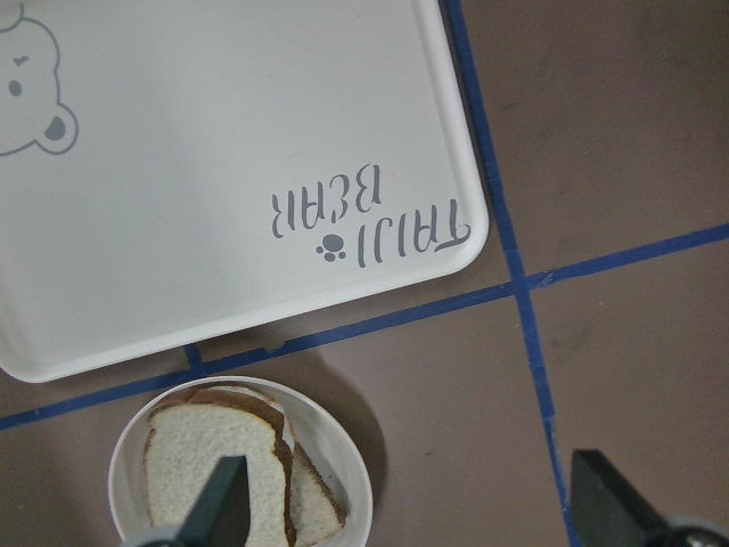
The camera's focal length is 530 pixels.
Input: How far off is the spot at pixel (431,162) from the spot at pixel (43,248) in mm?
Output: Roughly 291 mm.
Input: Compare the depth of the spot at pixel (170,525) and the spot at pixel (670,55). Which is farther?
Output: The spot at pixel (170,525).
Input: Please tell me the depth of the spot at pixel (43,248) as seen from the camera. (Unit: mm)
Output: Roughly 389 mm.
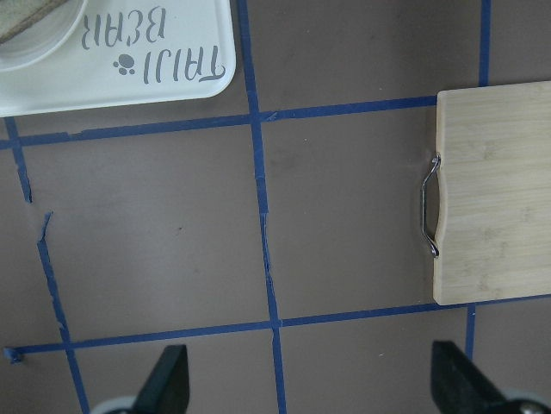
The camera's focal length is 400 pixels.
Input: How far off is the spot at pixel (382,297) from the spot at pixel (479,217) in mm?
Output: Roughly 141 mm.
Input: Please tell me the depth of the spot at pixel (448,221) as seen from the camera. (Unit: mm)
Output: Roughly 435 mm.
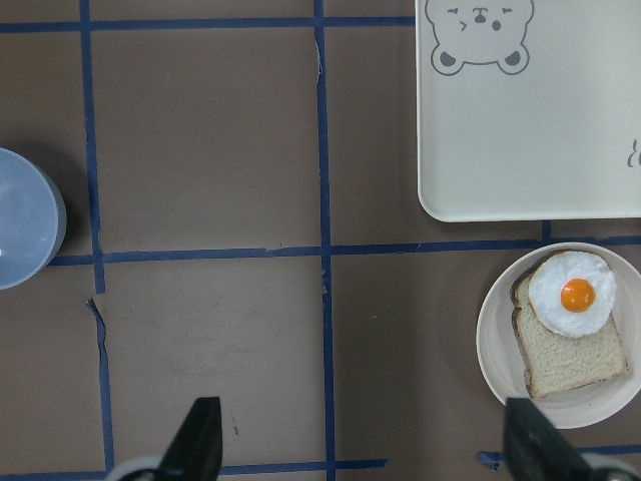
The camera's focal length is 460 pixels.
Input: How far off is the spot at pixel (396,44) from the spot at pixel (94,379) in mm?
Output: Roughly 481 mm.
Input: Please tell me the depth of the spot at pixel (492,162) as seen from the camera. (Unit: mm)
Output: Roughly 498 mm.
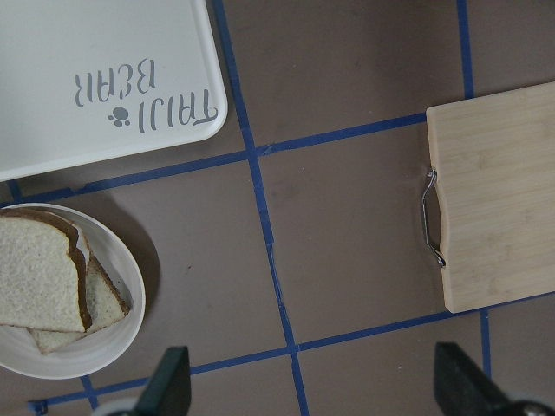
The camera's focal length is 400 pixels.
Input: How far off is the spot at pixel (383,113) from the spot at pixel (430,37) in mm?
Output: Roughly 88 mm.
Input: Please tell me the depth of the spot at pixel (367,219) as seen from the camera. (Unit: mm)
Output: Roughly 456 mm.
